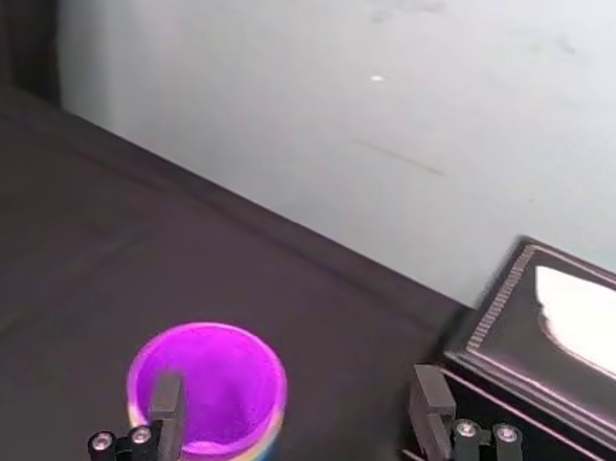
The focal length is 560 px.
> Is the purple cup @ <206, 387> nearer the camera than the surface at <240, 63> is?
Yes.
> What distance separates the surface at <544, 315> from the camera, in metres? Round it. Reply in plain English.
The distance between the lens and the surface at <544, 315> is 0.31 metres.
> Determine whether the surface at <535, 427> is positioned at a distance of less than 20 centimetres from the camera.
No.
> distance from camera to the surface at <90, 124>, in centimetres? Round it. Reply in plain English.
The estimated depth of the surface at <90, 124> from the camera is 59 centimetres.
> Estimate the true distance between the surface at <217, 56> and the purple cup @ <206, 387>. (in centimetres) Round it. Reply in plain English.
The distance from the surface at <217, 56> to the purple cup @ <206, 387> is 62 centimetres.
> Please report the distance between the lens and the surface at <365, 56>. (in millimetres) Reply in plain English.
From the viewpoint of this photo, the surface at <365, 56> is 669 millimetres away.
